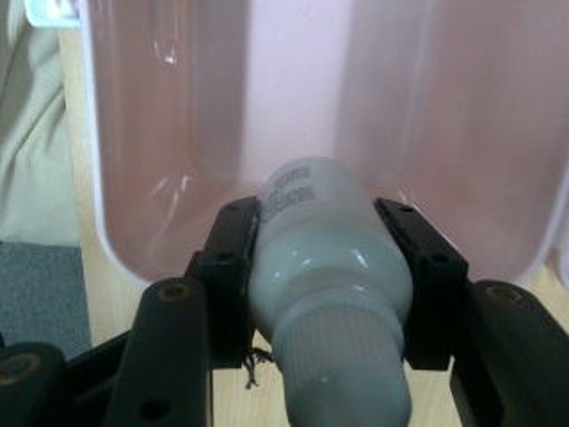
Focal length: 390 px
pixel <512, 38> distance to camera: 7.0 inches
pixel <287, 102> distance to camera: 9.4 inches
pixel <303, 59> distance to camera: 9.0 inches
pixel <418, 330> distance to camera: 3.1 inches
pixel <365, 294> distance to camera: 2.7 inches
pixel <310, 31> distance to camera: 8.8 inches
